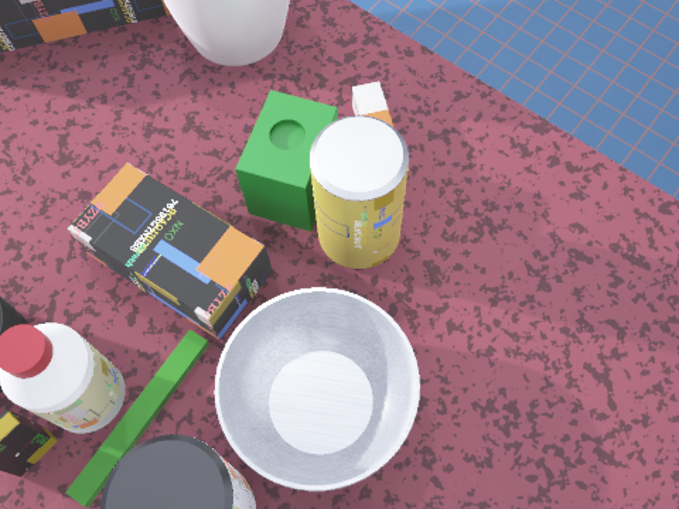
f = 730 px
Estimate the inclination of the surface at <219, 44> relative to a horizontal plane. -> 79°
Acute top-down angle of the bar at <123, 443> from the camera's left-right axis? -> 57°
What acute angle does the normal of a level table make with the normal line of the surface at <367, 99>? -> 0°
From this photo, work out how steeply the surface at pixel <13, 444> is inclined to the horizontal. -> 90°
